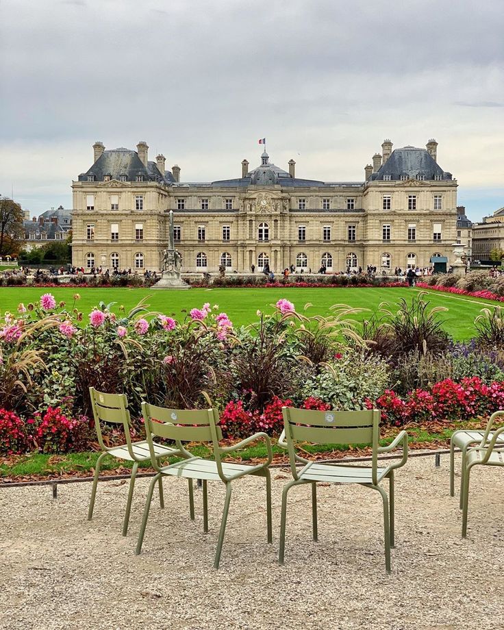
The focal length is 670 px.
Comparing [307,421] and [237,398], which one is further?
[237,398]

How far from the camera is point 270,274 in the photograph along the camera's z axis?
4331 cm

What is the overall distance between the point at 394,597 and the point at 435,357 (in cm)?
576

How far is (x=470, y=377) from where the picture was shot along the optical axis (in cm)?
895

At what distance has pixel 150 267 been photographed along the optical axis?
70.4 meters

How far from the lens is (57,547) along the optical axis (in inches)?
184

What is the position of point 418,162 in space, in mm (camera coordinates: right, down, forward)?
(17281, -15790, 69812)

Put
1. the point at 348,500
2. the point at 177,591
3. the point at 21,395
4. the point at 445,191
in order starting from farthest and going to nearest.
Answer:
the point at 445,191, the point at 21,395, the point at 348,500, the point at 177,591

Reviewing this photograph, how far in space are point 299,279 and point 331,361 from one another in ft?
113

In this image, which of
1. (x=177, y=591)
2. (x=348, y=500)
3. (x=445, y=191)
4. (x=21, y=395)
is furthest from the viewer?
(x=445, y=191)

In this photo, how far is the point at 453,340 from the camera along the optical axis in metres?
11.6

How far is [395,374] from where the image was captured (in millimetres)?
9008

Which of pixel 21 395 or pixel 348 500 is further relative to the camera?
pixel 21 395

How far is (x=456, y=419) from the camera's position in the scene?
8359 millimetres

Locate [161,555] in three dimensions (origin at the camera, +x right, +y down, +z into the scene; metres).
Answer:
(-0.61, 1.63, 4.56)

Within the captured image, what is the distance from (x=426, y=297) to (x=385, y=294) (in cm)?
350

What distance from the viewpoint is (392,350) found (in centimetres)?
970

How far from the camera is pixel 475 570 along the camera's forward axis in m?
4.31

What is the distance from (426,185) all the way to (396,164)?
4.03 meters

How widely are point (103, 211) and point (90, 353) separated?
214 ft

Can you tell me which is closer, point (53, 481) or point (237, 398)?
point (53, 481)

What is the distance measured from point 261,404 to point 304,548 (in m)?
3.33

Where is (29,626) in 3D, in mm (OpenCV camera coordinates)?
(-1211, 1691, 3660)
